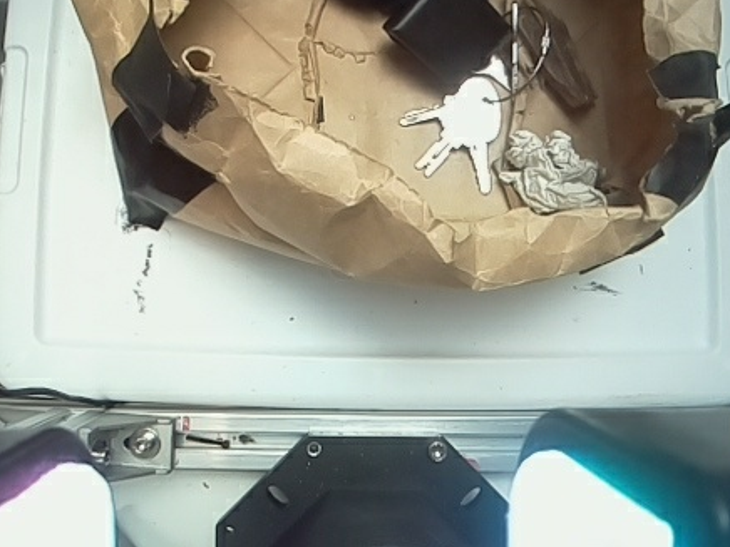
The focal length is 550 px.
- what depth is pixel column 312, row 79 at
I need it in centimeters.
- 29.9 cm
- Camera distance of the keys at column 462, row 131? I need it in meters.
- 0.304 m
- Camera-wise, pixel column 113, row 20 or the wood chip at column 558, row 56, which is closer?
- Pixel column 113, row 20
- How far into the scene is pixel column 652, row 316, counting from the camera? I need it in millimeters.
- 310 mm
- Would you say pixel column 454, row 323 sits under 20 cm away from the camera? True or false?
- False
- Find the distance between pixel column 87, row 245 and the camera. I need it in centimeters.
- 27.7 cm
